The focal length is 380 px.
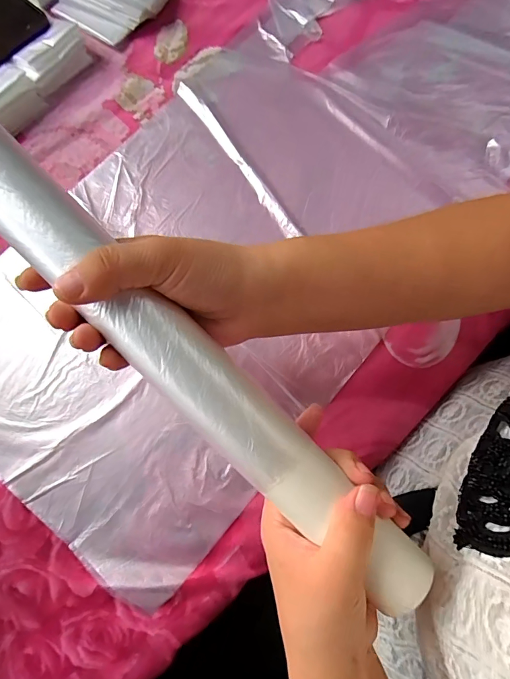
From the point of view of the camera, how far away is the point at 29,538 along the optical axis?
0.944 ft

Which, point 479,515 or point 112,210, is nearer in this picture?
point 479,515

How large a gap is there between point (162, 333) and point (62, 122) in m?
0.31

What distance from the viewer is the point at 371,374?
1.021 ft

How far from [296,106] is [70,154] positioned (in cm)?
21.7

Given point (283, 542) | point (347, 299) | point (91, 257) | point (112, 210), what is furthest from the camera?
point (112, 210)

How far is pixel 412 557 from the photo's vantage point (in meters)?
0.19

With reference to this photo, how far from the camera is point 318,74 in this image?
0.39 m

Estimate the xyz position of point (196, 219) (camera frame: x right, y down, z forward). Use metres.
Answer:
(-0.052, -0.107, 0.357)

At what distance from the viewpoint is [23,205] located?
19.1cm

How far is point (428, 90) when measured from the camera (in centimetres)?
37.5

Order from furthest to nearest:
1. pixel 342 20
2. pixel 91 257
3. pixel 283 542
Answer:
pixel 342 20 → pixel 283 542 → pixel 91 257

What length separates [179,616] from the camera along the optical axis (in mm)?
275

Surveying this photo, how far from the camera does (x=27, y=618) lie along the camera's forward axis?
0.28 metres

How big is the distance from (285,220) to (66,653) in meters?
0.38

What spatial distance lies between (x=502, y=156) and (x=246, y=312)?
0.30m

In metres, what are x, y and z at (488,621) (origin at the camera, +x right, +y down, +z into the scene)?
(0.105, 0.127, 0.158)

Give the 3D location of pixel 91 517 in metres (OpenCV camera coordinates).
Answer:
(-0.126, 0.139, 0.293)

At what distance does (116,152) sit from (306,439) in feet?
1.07

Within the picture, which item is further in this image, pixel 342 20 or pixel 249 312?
pixel 342 20

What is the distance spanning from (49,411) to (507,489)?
32.6 cm

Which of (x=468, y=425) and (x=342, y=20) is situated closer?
(x=468, y=425)

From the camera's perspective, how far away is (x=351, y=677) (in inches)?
7.00
